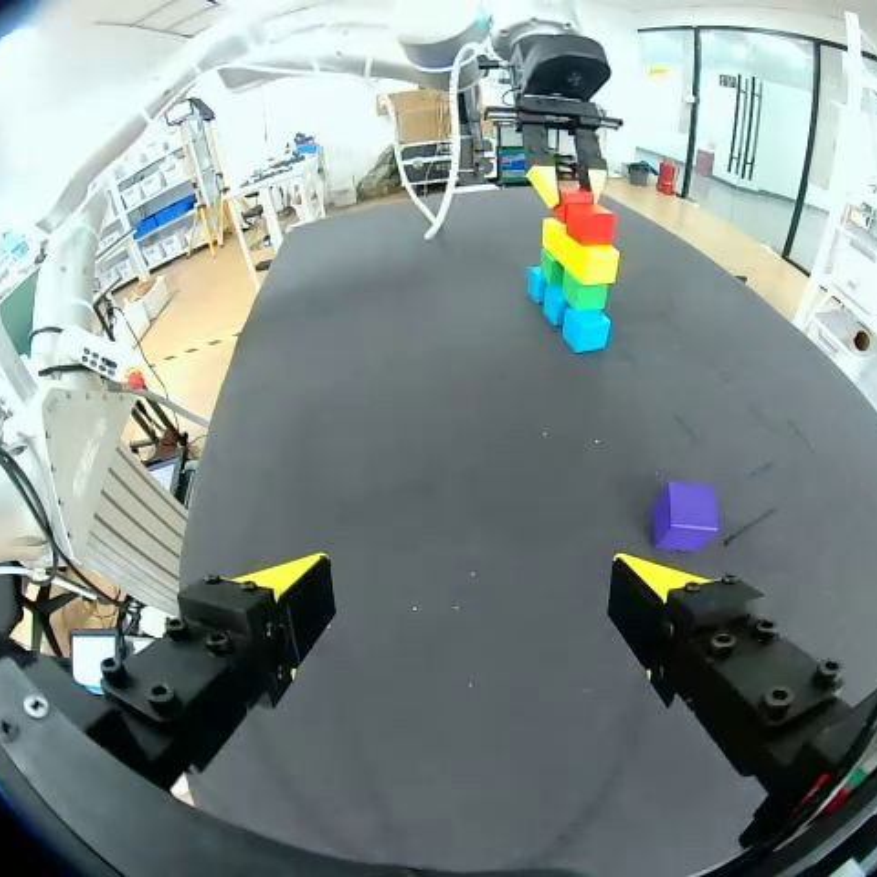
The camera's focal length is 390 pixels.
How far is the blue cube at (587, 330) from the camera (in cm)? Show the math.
Physical span: about 4.0 cm
Edges: (563, 330), (609, 330)
Apparent span = 609 - 563 = 46 px
Depth = focal length * physical span / apparent span = 390 * 4.0 / 46 = 33.9 cm
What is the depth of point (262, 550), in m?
0.210
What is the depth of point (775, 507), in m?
0.212
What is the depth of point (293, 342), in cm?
36.5
